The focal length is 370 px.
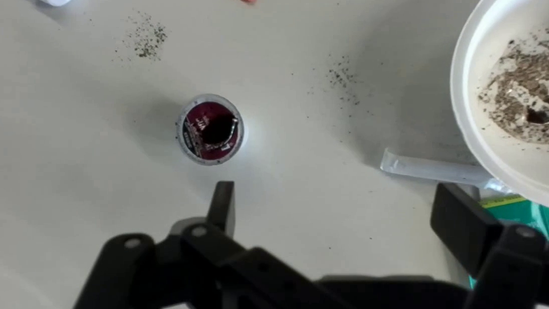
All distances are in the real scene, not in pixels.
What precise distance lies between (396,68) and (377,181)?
3.43 inches

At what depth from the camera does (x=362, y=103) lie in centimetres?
28.6

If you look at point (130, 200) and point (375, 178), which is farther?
point (130, 200)

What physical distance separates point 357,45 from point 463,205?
17.9cm

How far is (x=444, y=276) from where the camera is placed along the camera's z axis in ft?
0.924

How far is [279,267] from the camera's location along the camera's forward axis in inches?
3.59

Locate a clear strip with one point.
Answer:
(431, 169)

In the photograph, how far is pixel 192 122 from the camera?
0.849 feet

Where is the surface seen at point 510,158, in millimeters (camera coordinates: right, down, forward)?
(166, 3, 265)

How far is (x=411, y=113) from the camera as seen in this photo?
0.282m

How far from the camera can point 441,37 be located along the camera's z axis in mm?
278

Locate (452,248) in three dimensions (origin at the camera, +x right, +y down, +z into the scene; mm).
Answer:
(70, 37, 146)

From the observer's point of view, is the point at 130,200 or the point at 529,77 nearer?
the point at 529,77

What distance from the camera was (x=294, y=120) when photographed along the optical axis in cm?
29.3

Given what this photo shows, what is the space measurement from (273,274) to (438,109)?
235mm

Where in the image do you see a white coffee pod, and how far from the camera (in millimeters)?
(210, 130), 258 millimeters

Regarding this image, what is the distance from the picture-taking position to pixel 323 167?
11.47 inches

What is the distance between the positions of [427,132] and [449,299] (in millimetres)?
209
